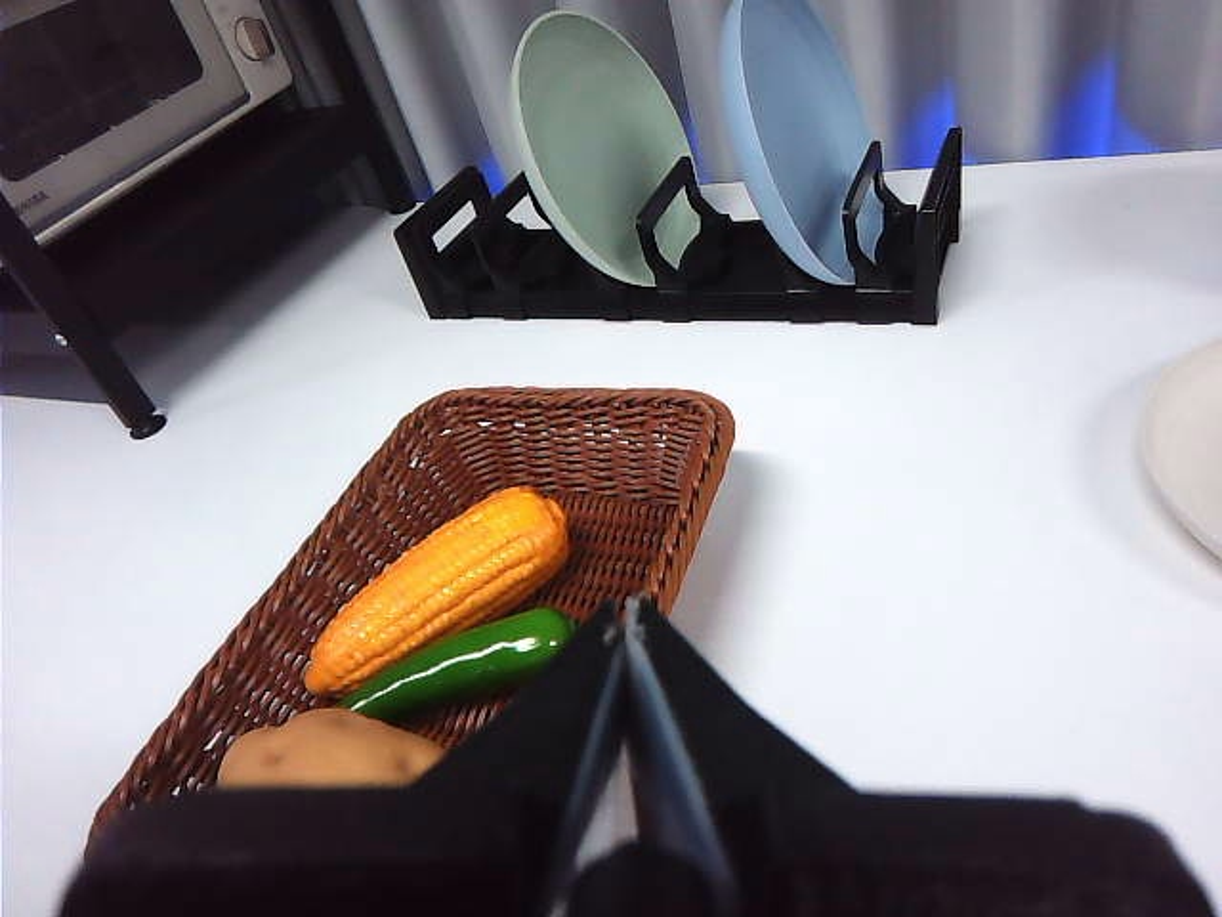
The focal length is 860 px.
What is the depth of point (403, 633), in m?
0.39
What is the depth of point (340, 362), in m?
0.71
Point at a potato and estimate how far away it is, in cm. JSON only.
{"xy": [327, 751], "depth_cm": 31.6}
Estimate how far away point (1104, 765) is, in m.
0.32
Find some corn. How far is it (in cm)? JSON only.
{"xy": [443, 587], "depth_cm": 39.4}
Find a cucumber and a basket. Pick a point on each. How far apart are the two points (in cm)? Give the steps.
Cucumber: at (463, 661), depth: about 37.4 cm
Basket: at (631, 449), depth: about 46.3 cm
Gap across the image: about 11.8 cm
Depth gap = 46.3 - 37.4 = 8.9 cm
Total distance = sqrt(gap across the image^2 + depth gap^2) = sqrt(11.8^2 + 8.9^2) = 14.8 cm
